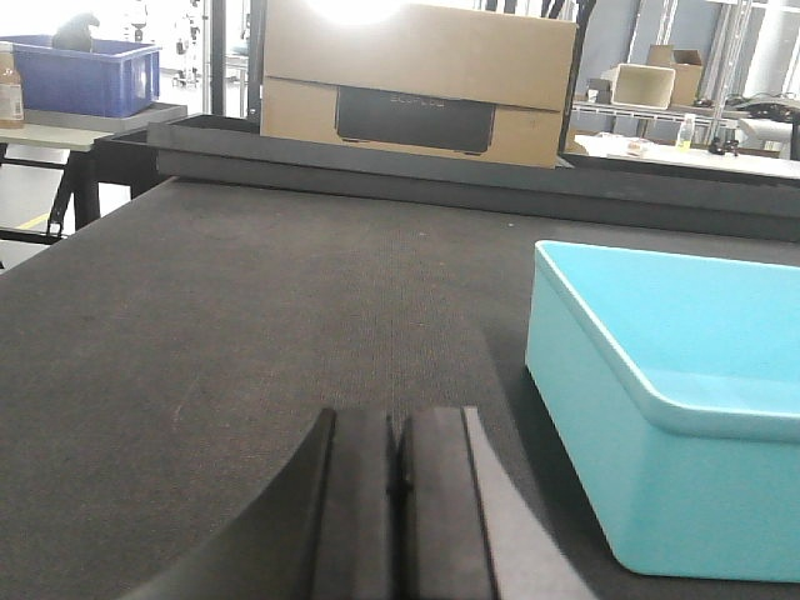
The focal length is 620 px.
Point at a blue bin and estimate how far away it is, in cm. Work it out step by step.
Pixel: (113, 80)
Edges: (76, 113), (80, 52)
Size in pixels = √((80 − 76)² + (113 − 52)²) = 61 px
True size ≈ 13.8 cm
Distance = focal length × true size / size in pixels = 620 × 13.8 / 61 = 140.3 cm
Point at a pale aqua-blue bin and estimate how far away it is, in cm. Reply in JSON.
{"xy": [663, 359], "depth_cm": 50.1}
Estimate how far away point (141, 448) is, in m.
0.352
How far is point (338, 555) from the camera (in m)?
0.073
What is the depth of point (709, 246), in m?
0.905
